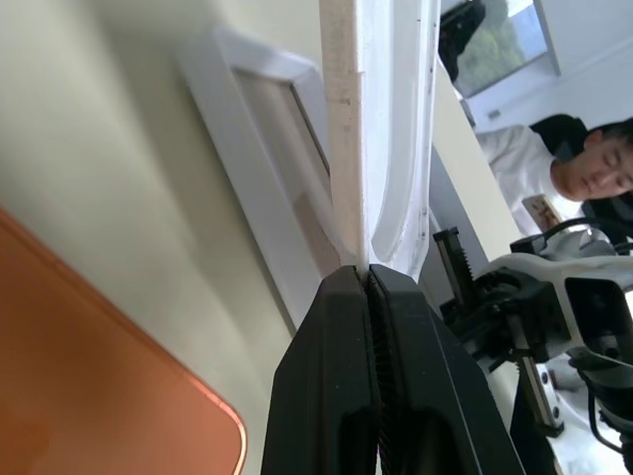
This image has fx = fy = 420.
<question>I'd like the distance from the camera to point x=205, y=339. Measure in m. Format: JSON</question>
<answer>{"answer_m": 0.146}</answer>
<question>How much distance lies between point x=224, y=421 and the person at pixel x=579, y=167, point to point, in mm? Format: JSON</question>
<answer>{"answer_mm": 1076}</answer>
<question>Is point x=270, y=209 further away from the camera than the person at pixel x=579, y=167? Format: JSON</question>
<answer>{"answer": false}</answer>
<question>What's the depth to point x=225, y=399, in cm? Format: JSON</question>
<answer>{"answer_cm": 14.0}</answer>
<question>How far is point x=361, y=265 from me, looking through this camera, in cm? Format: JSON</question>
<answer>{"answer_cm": 9.3}</answer>
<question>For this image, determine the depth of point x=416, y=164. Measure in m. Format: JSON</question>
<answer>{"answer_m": 0.160}</answer>
